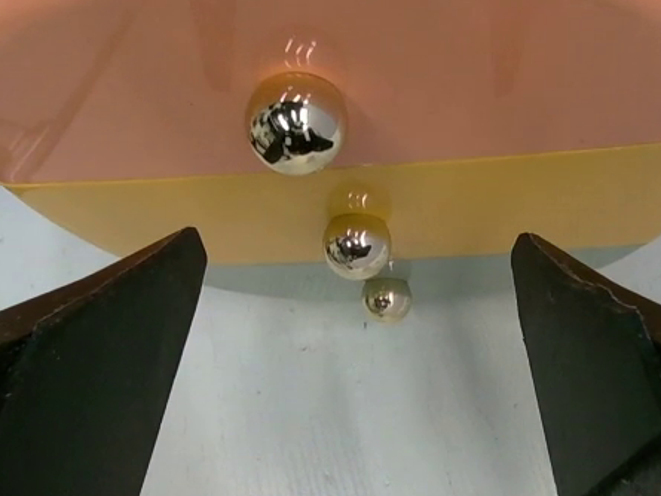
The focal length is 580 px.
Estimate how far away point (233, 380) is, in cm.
31.7
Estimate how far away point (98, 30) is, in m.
0.115
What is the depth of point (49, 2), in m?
0.110
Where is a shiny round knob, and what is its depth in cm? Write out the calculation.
Position in the image: (296, 107)
Endpoints: (296, 73), (296, 174)
Span in the image = 174 - 73 = 101 px
Real span ~ 2.2 cm
Depth = focal length * real span / span in the image = 580 * 2.2 / 101 = 12.6 cm
